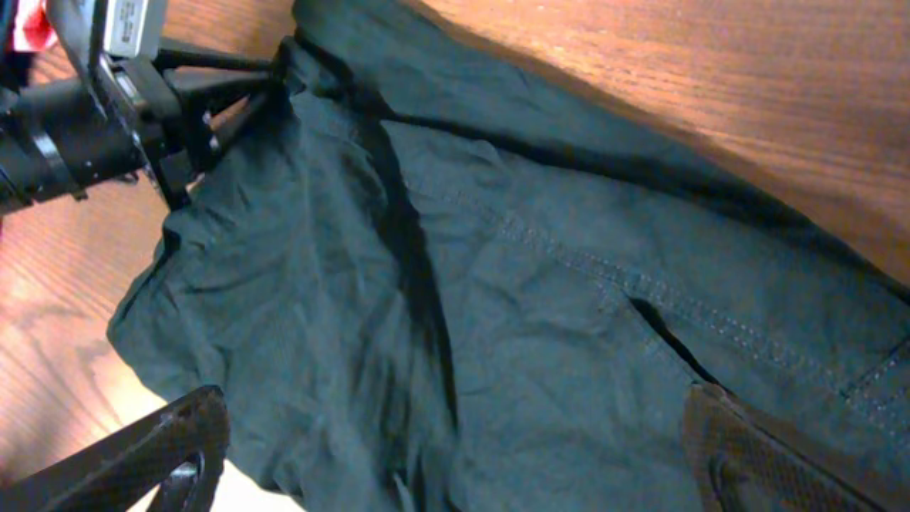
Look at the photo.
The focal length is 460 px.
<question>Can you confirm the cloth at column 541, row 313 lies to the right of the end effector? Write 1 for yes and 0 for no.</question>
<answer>1</answer>
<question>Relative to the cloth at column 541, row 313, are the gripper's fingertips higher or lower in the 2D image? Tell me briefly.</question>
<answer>In the 2D image, the gripper's fingertips appear lower than the cloth at column 541, row 313.</answer>
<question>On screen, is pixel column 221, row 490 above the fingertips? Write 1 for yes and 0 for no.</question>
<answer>0.</answer>
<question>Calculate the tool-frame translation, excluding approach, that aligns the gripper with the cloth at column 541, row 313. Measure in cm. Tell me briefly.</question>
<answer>Shift 4.8 centimeters right and 6.3 centimeters down.</answer>
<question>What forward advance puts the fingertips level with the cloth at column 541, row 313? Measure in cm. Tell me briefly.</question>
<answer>The cloth at column 541, row 313 is 14.4 centimeters ahead.</answer>
